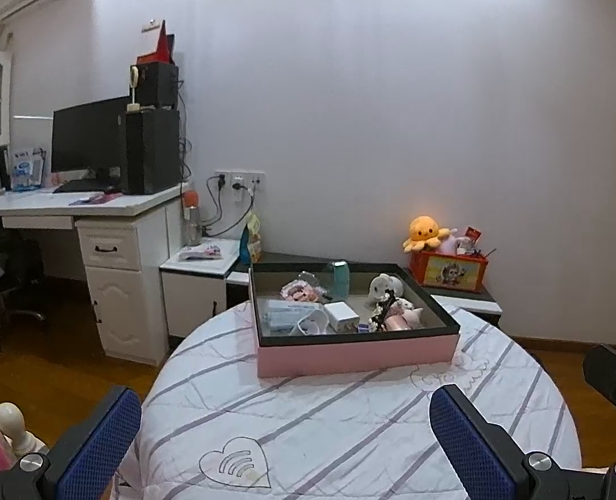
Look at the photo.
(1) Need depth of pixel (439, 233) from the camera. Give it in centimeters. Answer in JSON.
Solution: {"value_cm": 145.1}
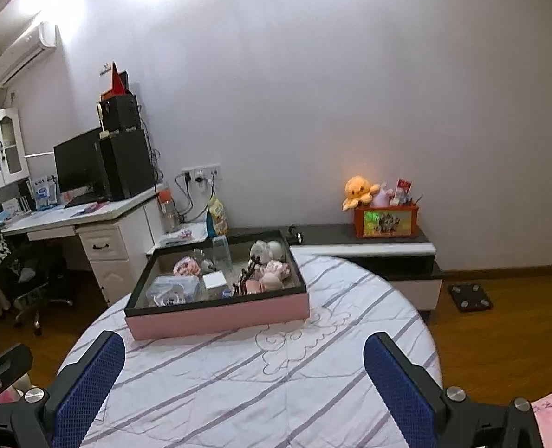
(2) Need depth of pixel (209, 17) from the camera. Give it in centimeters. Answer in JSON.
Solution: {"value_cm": 130.3}
